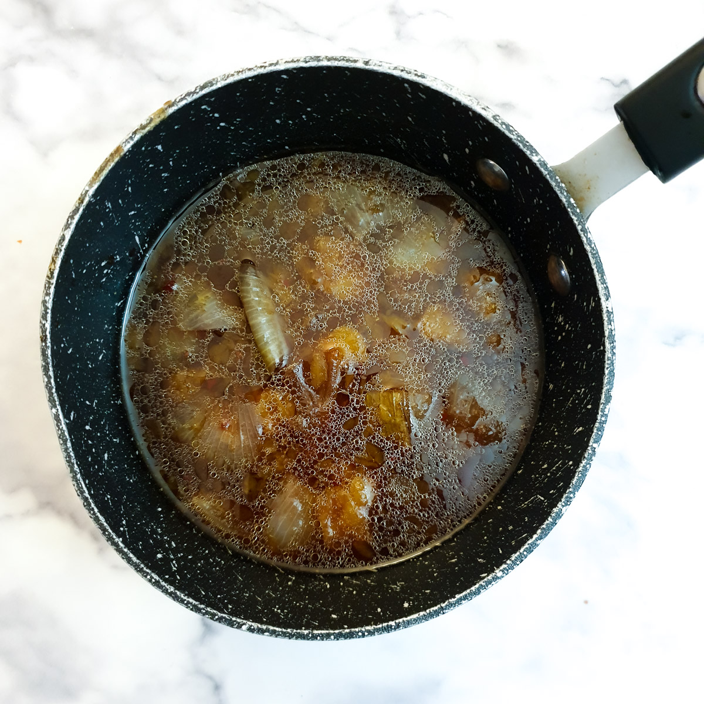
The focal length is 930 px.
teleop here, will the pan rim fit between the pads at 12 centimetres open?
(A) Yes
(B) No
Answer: B
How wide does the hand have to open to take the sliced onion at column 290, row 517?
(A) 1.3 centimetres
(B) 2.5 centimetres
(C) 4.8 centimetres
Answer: A
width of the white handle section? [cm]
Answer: 1.4 centimetres
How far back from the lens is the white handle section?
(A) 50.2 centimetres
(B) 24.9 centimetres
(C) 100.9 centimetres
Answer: B
